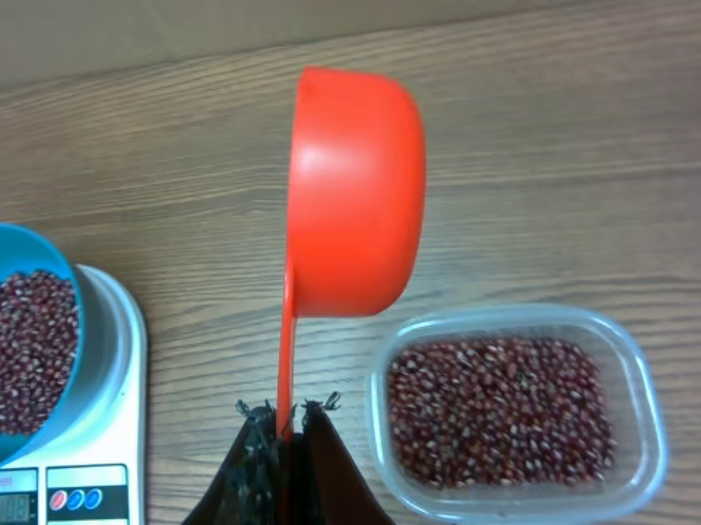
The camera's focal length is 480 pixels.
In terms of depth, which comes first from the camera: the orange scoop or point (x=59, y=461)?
the orange scoop

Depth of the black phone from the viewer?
I can't find the black phone in this picture.

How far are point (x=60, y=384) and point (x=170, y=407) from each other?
about 0.083 metres

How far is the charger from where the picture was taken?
I don't see a charger.

